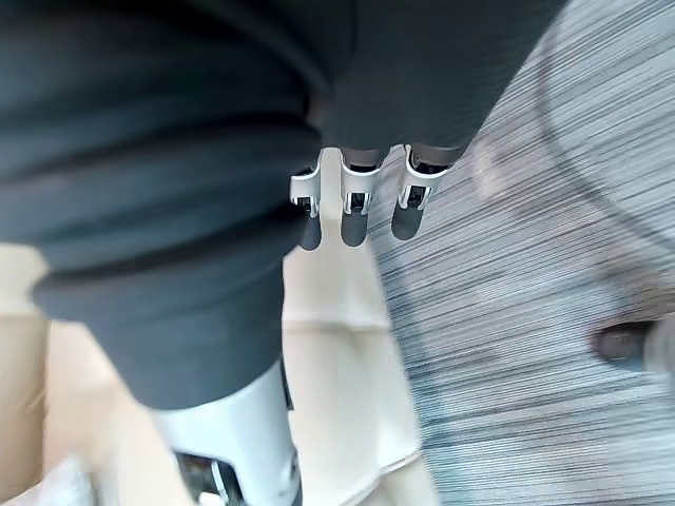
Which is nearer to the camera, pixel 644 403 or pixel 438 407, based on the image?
pixel 644 403

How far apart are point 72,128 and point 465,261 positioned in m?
0.607

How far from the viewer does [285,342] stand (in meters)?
0.331

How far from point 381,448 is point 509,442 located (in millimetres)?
290

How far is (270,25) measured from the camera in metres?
0.044

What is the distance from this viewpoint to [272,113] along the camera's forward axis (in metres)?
0.053

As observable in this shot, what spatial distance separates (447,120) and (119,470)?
50.0cm

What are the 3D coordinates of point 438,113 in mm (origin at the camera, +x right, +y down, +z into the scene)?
(25, -35, 73)

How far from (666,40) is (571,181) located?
240 mm

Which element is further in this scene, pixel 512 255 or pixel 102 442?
pixel 512 255

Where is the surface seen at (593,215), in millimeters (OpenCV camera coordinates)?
(399, -75, 485)

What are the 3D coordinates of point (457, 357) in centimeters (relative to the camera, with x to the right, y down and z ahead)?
(22.6, 16.5, 56.9)

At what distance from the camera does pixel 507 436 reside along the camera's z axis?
52.2cm

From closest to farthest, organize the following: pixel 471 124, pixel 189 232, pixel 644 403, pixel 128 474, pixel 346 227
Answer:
pixel 189 232 → pixel 471 124 → pixel 346 227 → pixel 128 474 → pixel 644 403

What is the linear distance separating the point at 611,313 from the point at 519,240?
16.1 cm

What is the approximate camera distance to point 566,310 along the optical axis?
49.3 centimetres

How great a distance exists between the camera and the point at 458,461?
556 mm

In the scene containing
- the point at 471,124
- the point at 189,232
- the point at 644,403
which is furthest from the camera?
the point at 644,403

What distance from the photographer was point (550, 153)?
524 mm

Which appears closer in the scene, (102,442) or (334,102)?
(334,102)

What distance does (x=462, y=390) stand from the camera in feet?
1.841

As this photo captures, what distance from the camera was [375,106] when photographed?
0.068m

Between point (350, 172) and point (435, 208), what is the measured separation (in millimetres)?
520
